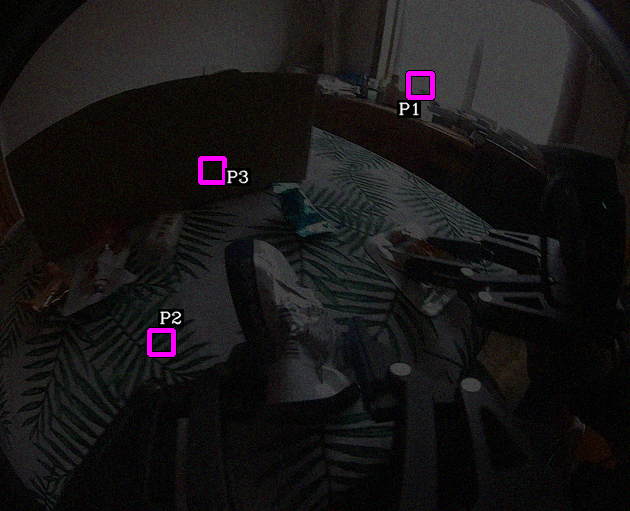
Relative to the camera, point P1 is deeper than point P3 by 108.7 cm.
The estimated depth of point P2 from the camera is 11.4 cm.
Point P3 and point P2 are 15.2 cm apart.
